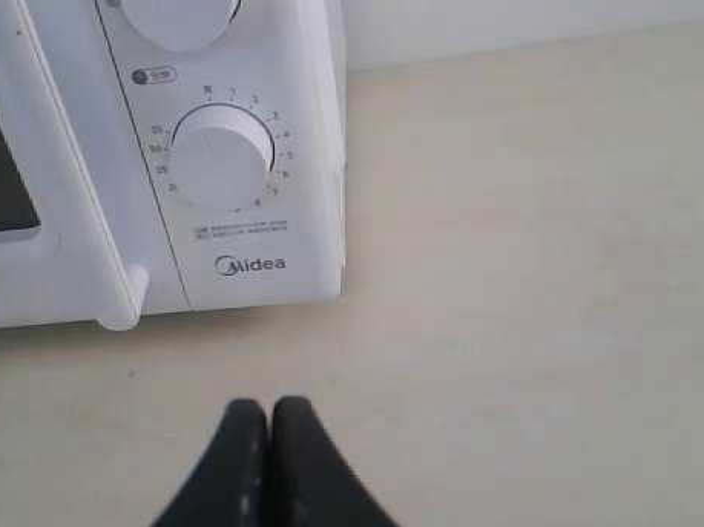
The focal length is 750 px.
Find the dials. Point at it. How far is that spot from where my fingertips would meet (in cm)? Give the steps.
Where the fingertips would meet: pixel (268, 451), depth ~ 12.0 cm
Dials: pixel (221, 160), depth ~ 32.8 cm
Forward = object depth - fingertip depth = 32.8 - 12.0 = 20.8 cm
Right of the fingertips ~ -2.1 cm
Down from the fingertips ~ -7.2 cm
Total distance = sqrt(forward**2 + right**2 + down**2) = sqrt(20.8**2 + (-2.1)**2 + (-7.2)**2) = 22.1 cm
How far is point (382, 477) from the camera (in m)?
0.32
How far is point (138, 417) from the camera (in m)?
0.37
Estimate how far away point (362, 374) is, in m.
0.37
